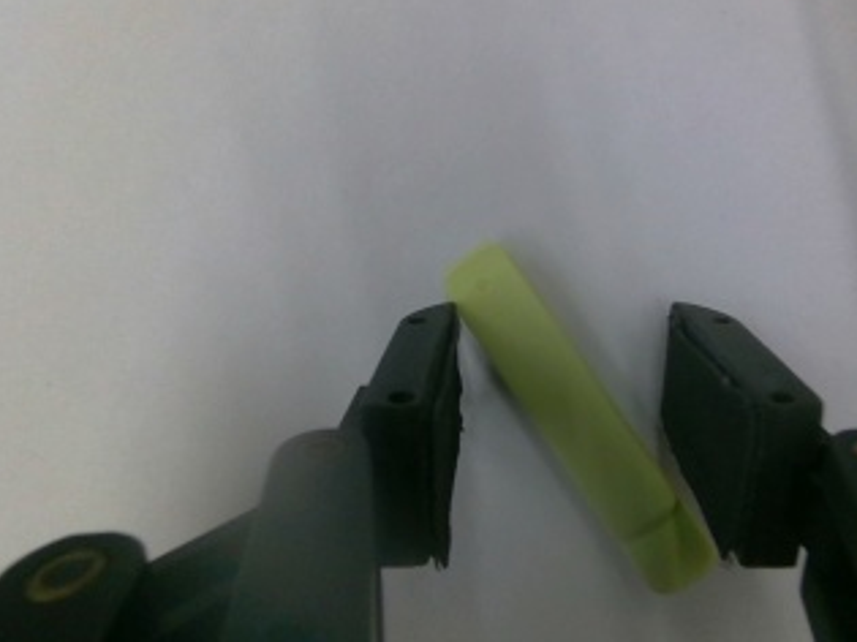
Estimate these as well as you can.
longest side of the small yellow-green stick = 69 mm
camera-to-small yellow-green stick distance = 103 mm
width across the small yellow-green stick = 13 mm
